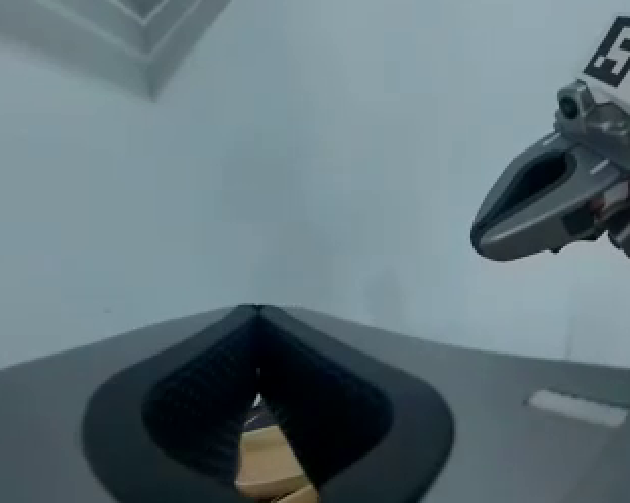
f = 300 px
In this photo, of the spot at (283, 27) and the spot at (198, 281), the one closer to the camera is the spot at (283, 27).
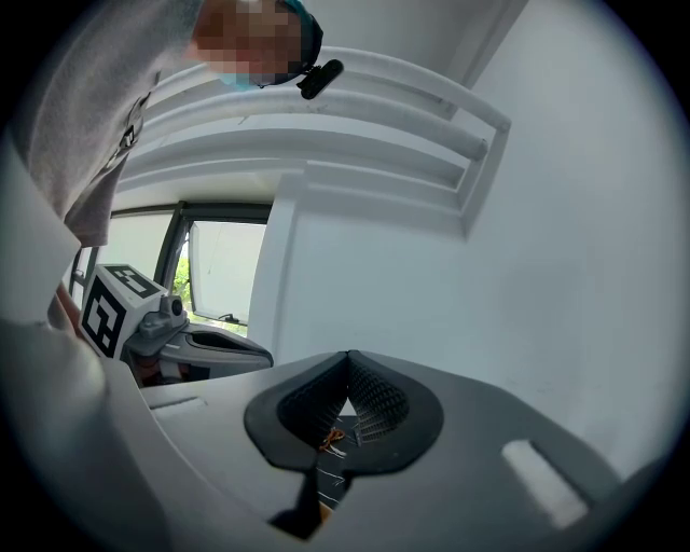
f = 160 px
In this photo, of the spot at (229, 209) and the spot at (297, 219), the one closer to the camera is the spot at (297, 219).
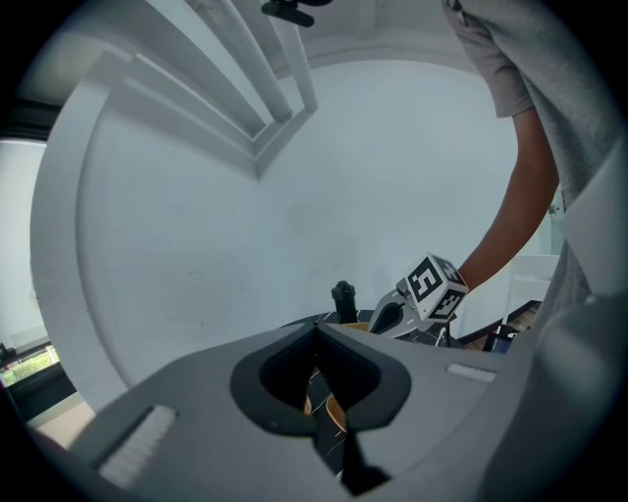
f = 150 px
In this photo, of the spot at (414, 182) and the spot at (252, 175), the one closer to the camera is the spot at (414, 182).
